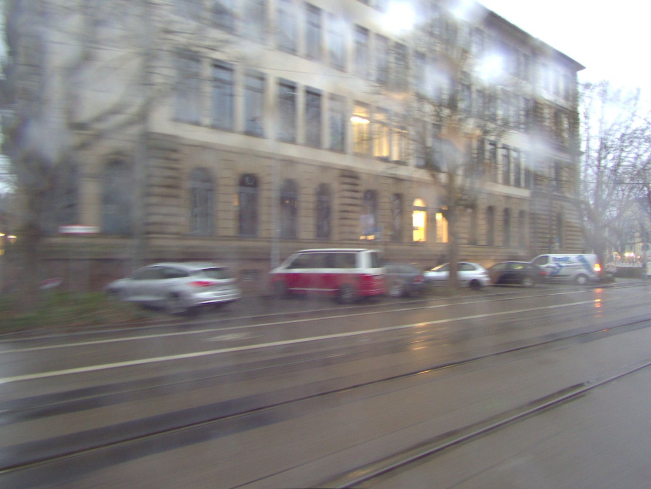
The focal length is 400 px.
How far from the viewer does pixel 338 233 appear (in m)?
22.3

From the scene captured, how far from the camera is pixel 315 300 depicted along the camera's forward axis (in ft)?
48.5

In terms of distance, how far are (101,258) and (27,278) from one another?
685 cm

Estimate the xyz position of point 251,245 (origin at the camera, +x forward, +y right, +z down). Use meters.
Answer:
(19.06, -3.52, 0.03)

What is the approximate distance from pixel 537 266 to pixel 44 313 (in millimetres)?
22546

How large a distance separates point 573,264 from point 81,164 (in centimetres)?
2790

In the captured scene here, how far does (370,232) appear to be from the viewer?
2072 cm

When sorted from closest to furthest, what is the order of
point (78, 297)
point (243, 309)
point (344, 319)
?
point (78, 297), point (243, 309), point (344, 319)

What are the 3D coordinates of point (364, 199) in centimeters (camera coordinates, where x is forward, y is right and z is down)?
(2058, 201, -219)

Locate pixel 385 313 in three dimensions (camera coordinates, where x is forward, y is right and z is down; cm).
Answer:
(1066, 158, 177)

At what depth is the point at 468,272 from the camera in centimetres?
1980

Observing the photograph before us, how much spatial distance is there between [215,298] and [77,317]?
3447mm

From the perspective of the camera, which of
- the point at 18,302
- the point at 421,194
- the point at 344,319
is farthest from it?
the point at 421,194

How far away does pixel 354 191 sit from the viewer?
2276cm

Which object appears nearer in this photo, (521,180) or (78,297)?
(78,297)

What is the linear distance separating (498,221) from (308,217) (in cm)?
1776

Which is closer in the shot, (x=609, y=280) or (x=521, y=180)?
(x=609, y=280)

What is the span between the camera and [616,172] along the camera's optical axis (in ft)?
94.2

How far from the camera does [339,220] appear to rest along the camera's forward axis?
2228cm

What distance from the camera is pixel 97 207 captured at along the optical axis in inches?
640

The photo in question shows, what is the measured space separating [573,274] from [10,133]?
28978mm

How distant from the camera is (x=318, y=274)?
1532cm

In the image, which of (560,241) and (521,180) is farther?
(560,241)
